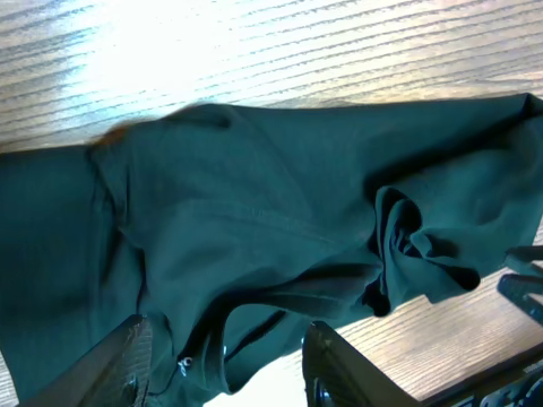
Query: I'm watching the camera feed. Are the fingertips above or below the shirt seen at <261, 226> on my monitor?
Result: Below.
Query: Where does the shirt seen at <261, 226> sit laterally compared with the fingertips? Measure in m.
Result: 0.021 m to the right.
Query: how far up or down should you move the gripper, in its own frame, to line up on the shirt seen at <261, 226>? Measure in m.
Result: 0.043 m down.
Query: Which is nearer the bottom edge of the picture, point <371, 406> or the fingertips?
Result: Point <371, 406>.
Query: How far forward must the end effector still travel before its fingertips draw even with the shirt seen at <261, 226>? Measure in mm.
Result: 133 mm.
